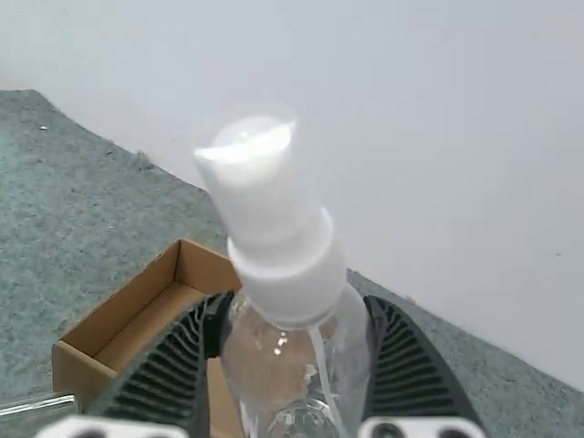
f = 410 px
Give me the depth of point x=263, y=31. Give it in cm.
I'd estimate 45.8 centimeters.
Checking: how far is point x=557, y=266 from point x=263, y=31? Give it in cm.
Roughly 39.9 centimeters in a straight line.
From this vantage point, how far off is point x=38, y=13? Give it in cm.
59.2 centimeters, roughly.
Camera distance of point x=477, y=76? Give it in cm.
Its depth is about 38.6 centimeters.
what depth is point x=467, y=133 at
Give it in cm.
Roughly 40.9 centimeters from the viewpoint.
